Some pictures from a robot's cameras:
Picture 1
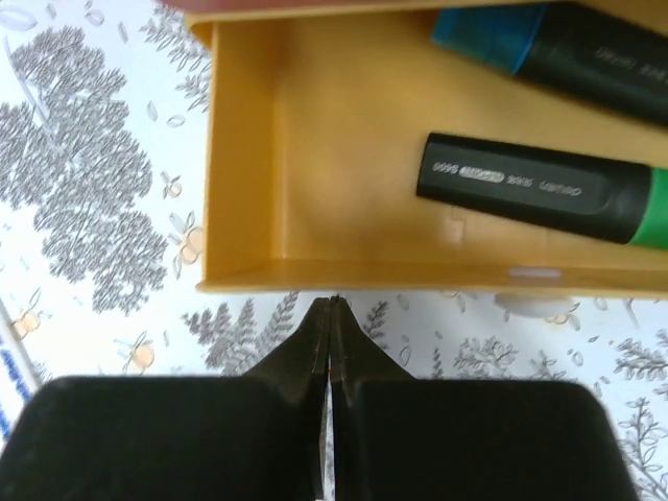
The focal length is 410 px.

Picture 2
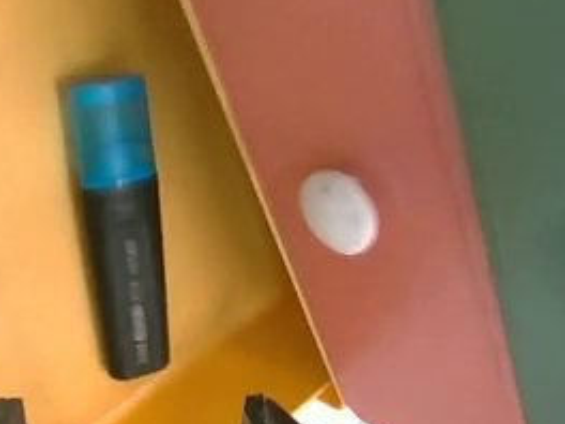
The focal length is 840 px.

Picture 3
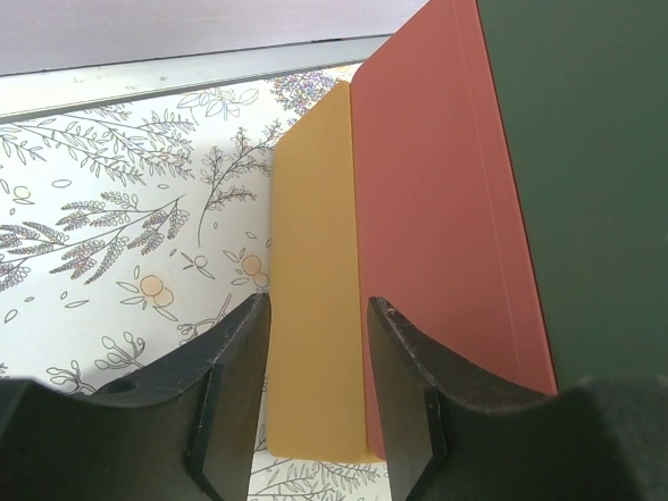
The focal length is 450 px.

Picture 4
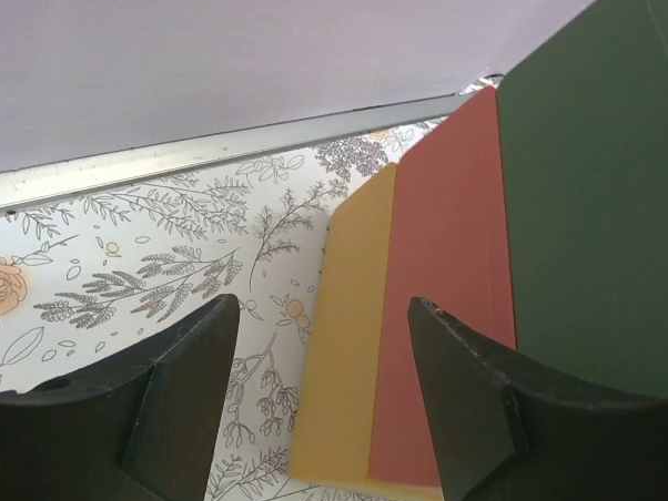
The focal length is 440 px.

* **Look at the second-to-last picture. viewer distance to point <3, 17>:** 18.5 cm
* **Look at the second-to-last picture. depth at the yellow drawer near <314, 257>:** 21.9 cm
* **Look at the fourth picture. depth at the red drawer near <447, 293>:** 16.6 cm
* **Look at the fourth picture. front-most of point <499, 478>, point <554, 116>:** point <499, 478>
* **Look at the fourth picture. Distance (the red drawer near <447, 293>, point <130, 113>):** 20.5 cm
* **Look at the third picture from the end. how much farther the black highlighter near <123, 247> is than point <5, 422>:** 15.4 cm
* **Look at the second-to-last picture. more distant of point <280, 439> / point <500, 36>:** point <280, 439>
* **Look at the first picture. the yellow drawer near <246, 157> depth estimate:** 14.7 cm
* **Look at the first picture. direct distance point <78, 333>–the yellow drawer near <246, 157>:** 12.3 cm
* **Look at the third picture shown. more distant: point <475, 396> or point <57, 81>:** point <57, 81>
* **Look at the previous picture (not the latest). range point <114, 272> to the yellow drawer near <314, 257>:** 9.3 cm
